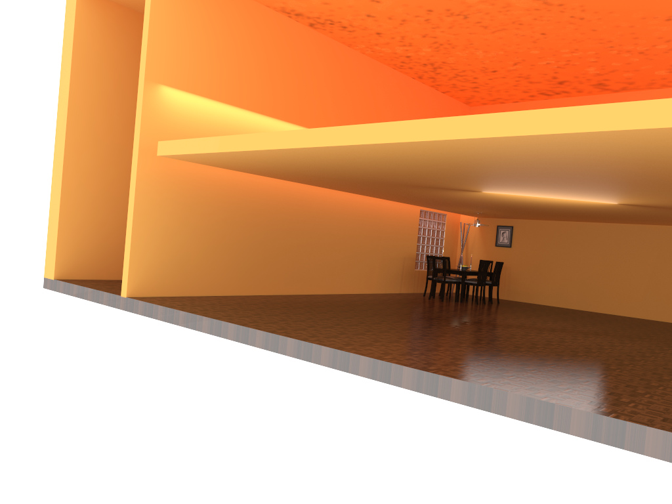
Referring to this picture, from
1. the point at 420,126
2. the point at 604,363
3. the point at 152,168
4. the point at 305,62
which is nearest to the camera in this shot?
the point at 420,126

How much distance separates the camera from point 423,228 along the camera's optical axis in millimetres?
12019

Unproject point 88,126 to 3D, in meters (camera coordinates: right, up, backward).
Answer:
(-3.66, 1.86, -8.62)

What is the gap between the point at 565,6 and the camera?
754 cm

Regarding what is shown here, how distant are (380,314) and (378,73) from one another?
193 inches

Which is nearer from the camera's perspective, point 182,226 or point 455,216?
point 182,226

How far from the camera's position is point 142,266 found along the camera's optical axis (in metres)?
7.23

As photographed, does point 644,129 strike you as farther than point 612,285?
No

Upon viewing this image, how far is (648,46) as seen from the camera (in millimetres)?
8637

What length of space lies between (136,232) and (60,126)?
2633mm

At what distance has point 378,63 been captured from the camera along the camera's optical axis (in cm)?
1045

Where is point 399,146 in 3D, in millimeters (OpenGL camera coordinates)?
(517, 857, -4707)

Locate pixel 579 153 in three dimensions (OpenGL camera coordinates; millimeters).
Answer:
(1824, 736, -4366)

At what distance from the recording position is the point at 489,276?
11380mm

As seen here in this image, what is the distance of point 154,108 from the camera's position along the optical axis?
7.18m

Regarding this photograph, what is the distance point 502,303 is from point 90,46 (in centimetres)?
836

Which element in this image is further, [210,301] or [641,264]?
[641,264]

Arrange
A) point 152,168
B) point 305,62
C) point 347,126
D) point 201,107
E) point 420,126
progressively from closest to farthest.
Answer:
1. point 420,126
2. point 347,126
3. point 152,168
4. point 201,107
5. point 305,62

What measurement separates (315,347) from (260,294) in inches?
151

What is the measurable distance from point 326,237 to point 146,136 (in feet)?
11.8

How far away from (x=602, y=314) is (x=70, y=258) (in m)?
9.13

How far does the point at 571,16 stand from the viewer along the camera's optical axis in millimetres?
7820

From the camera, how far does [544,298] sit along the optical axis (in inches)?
464
